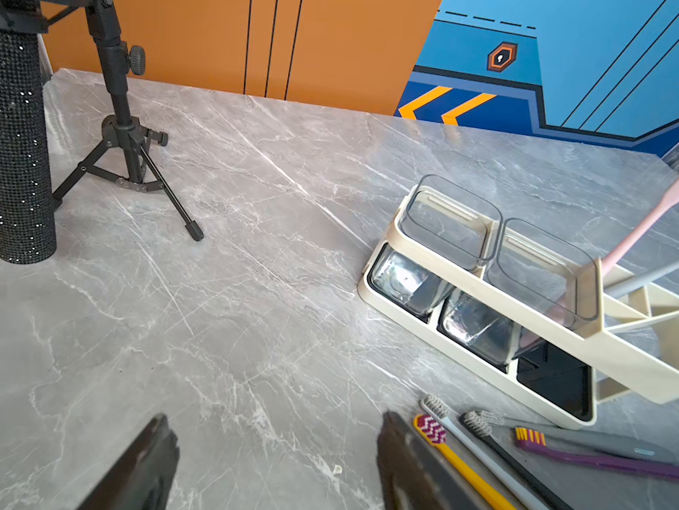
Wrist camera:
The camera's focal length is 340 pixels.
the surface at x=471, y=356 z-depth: 35.2 cm.
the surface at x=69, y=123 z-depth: 39.5 cm.
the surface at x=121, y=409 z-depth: 24.4 cm.
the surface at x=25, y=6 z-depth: 15.6 cm.
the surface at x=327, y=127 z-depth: 54.9 cm.
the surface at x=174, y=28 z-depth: 46.5 cm.
